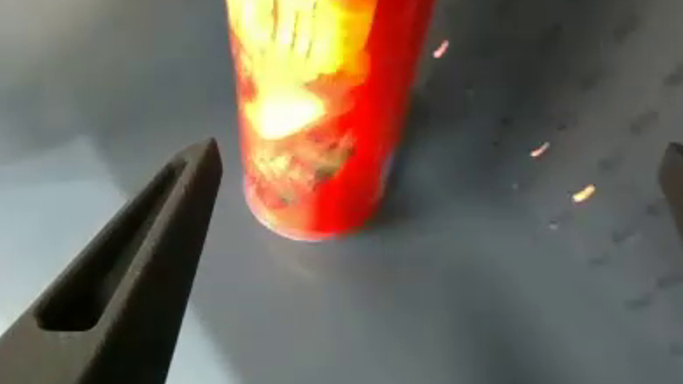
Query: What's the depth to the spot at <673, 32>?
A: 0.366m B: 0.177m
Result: B
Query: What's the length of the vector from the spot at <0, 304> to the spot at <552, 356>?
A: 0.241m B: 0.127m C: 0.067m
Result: A
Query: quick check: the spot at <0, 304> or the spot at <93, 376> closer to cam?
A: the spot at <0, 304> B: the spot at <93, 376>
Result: B
